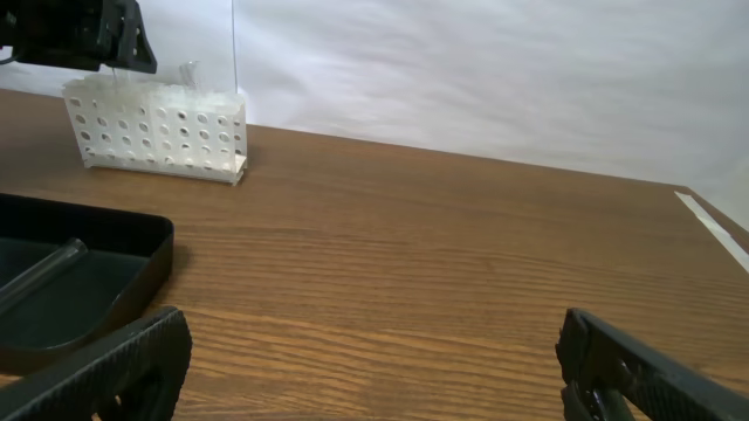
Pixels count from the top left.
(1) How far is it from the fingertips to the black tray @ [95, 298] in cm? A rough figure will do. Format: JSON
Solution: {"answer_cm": 29}
